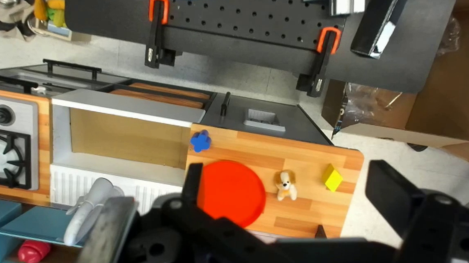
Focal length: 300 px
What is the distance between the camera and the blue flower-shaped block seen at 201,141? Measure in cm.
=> The depth is 64.8 centimeters.
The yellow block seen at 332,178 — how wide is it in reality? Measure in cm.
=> About 4.2 centimeters.
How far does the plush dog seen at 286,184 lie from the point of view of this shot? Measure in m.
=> I'd say 0.669 meters.
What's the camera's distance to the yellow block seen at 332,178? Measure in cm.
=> Approximately 64.7 centimeters.
